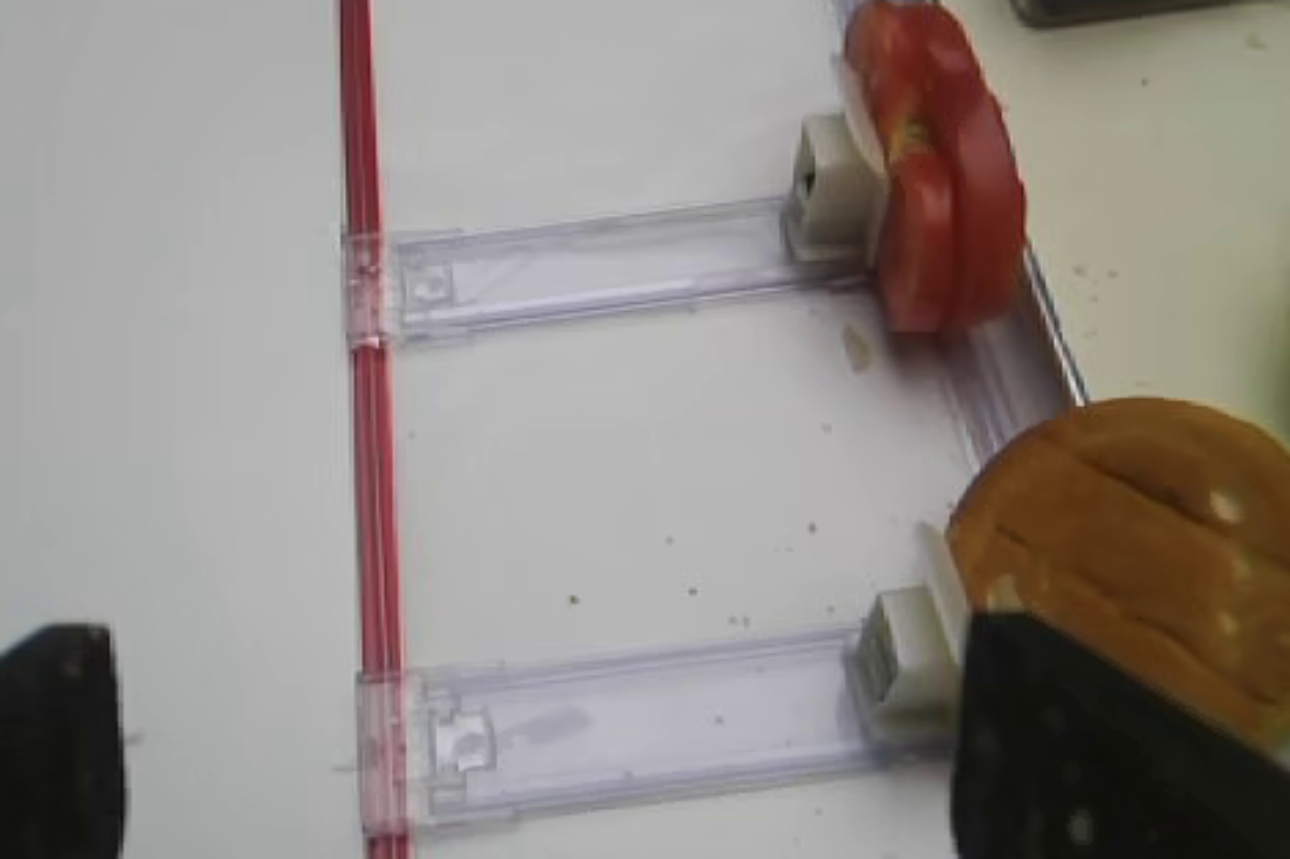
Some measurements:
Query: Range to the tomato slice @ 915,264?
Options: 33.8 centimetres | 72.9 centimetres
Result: 33.8 centimetres
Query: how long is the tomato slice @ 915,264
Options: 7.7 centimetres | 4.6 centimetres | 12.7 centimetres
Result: 4.6 centimetres
